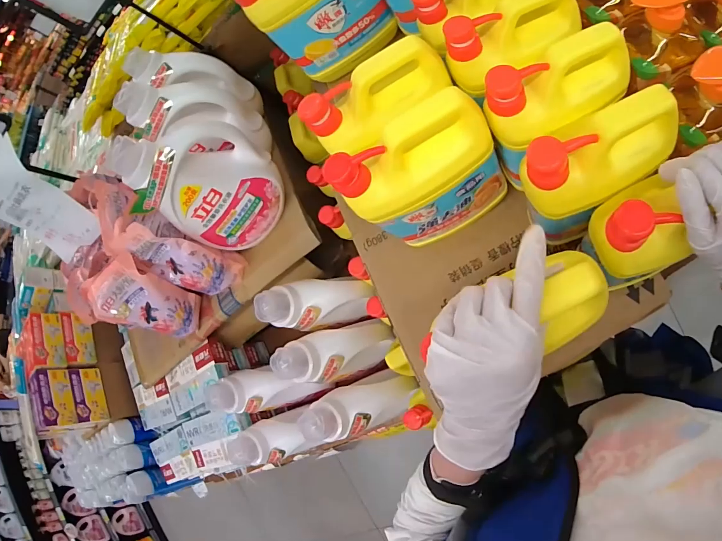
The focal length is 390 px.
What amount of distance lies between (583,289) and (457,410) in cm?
11.5

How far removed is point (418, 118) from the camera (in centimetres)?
29.1

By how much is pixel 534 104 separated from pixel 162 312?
62.9 cm

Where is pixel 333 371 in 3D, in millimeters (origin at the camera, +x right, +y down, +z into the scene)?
(-45, 148, 569)

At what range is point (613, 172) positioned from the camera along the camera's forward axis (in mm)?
247

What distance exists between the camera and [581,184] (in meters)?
0.257

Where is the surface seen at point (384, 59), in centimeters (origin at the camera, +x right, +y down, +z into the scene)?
(1.2, -18.9, 31.7)

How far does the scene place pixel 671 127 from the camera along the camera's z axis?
0.729 feet

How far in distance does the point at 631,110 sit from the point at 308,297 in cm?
48.2

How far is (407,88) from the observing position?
0.345m

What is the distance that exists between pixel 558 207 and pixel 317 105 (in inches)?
9.19

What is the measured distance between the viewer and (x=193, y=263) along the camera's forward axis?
581 millimetres

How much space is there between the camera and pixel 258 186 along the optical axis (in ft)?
1.858

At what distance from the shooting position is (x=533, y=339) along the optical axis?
213 mm

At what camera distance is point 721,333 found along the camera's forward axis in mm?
235

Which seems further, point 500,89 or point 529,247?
point 500,89

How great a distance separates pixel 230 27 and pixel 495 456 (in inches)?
34.47

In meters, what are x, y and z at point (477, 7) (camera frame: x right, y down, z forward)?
(0.105, -0.278, 0.330)

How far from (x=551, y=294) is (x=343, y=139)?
0.821 feet
